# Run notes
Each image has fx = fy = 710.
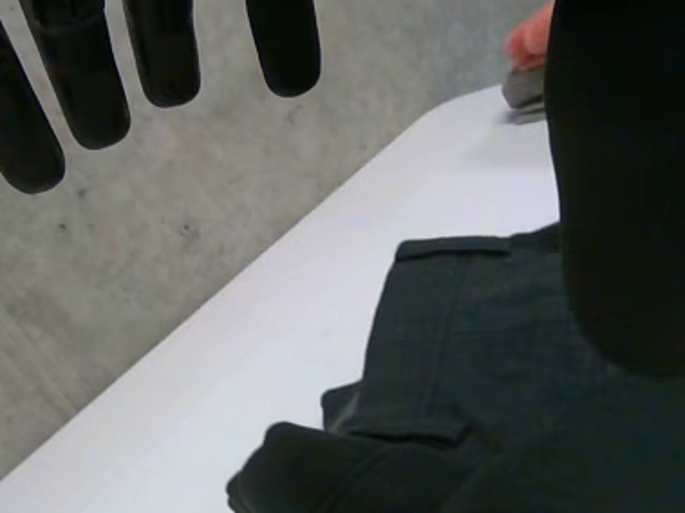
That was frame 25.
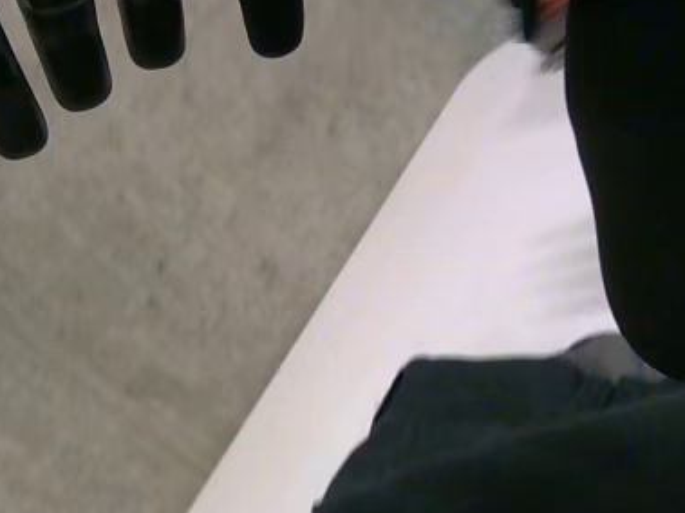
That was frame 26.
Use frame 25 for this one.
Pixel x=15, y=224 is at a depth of 635 mm.
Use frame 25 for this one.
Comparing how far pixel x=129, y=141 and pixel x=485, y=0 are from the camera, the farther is pixel x=485, y=0.
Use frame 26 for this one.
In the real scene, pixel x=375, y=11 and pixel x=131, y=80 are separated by 362 mm, point to point.
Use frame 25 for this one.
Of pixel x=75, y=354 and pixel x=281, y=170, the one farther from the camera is pixel x=281, y=170.
